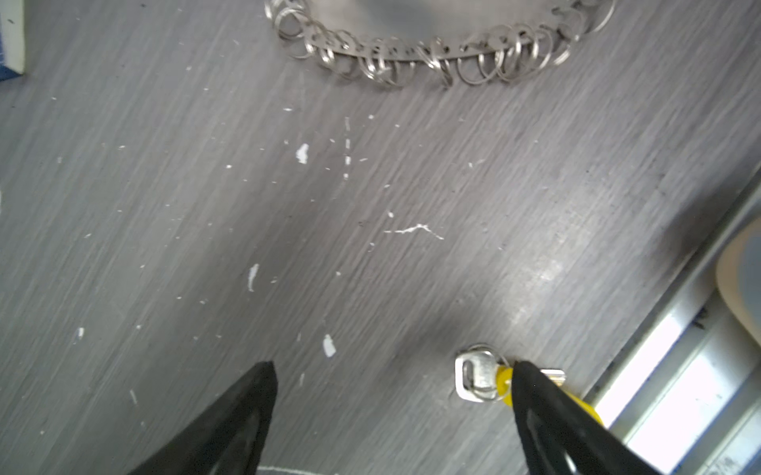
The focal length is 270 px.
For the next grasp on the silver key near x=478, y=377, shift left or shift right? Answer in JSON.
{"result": "right"}
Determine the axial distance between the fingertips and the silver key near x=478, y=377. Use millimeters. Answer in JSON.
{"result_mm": 28}
